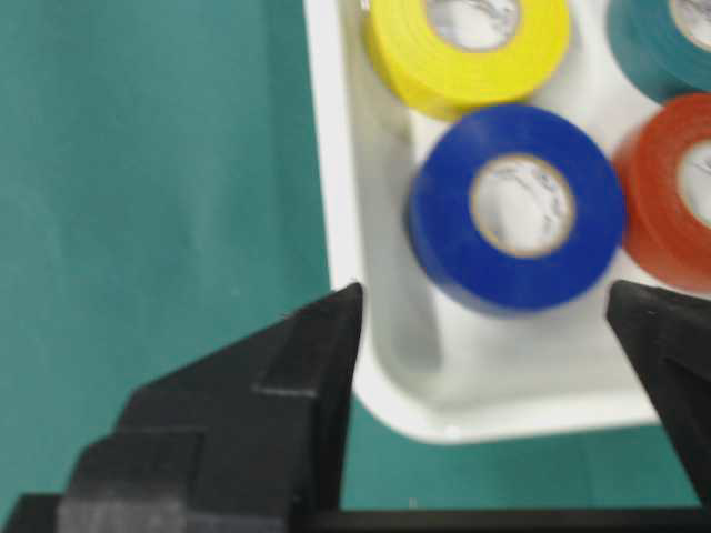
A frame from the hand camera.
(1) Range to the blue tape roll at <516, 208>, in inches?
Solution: Roughly 10.5 in.
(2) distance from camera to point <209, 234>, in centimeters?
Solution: Its depth is about 25.3 cm.
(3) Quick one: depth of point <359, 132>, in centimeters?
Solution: Roughly 25.9 cm from the viewpoint.
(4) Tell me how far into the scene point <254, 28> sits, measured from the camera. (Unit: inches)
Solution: 10.8 in.
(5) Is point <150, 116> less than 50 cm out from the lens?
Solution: yes
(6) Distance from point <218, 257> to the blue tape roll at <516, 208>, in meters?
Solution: They're about 0.110 m apart.
